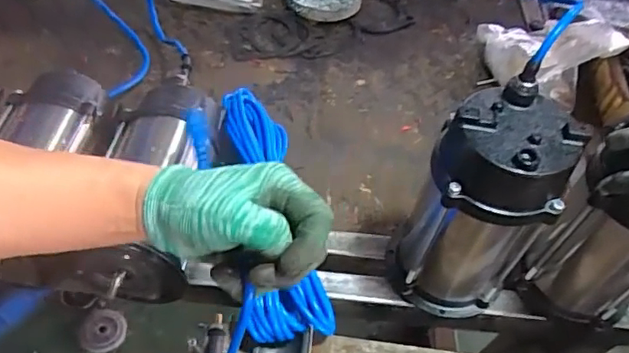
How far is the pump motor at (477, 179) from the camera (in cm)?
57.7
